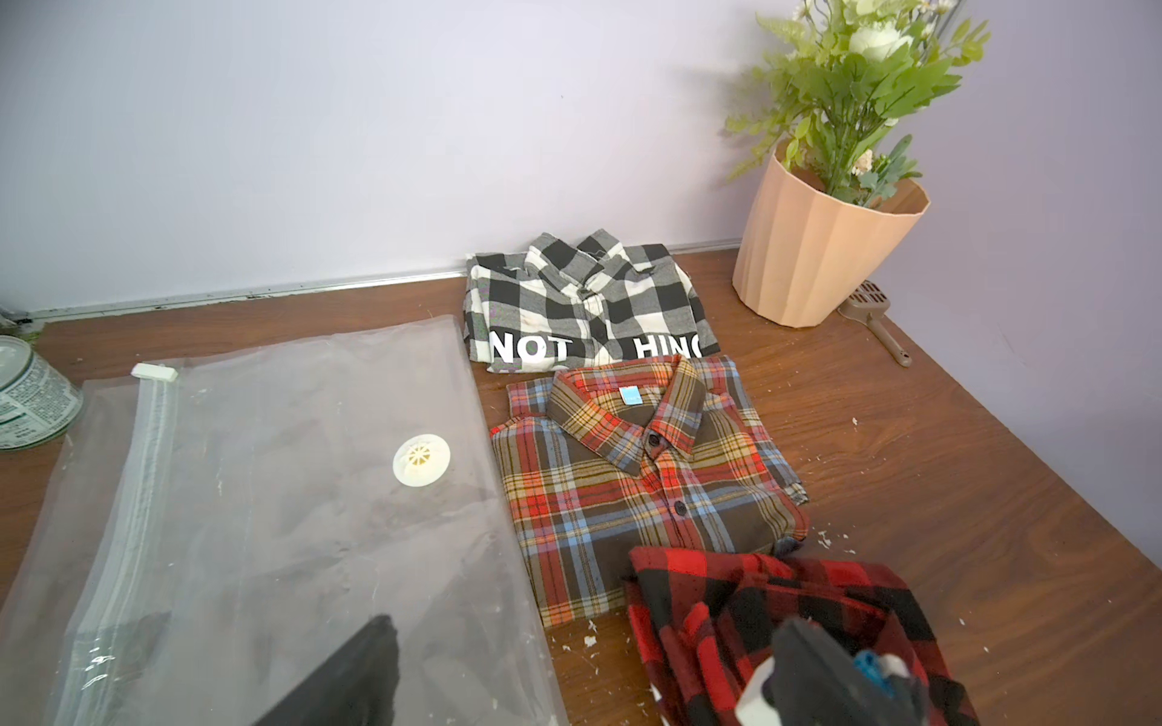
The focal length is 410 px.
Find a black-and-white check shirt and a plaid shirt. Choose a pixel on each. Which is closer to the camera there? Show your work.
Black-and-white check shirt: pixel (595, 304), depth ≈ 52.4 cm
Plaid shirt: pixel (623, 472), depth ≈ 38.9 cm
Comparison: 38.9 < 52.4
Closer: plaid shirt
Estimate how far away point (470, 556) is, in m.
0.353
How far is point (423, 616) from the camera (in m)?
0.322
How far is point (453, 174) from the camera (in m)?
0.514
